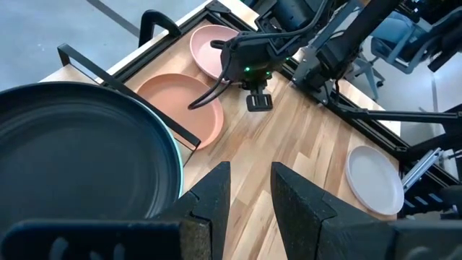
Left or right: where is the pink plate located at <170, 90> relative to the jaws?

left

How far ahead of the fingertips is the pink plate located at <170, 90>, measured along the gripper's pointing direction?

42.0 centimetres

